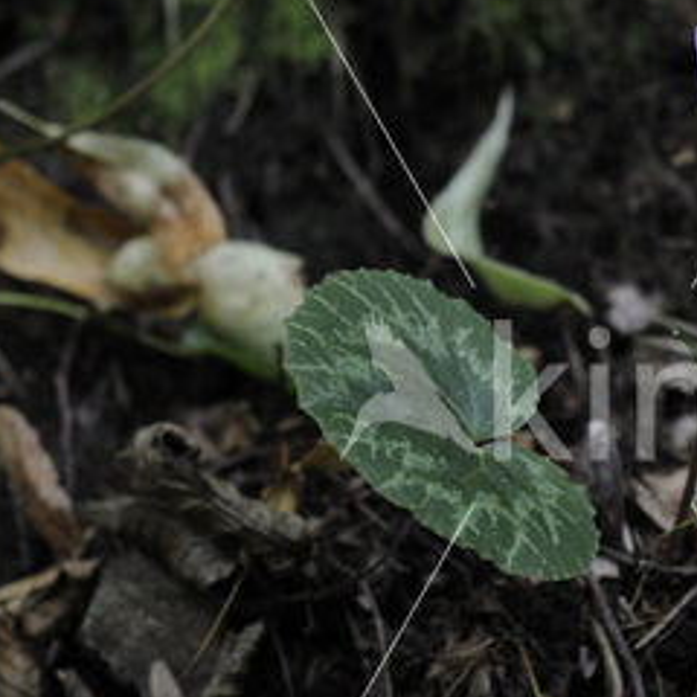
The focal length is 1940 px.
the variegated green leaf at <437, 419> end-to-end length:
0.064 meters.
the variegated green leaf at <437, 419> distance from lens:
0.324 meters.
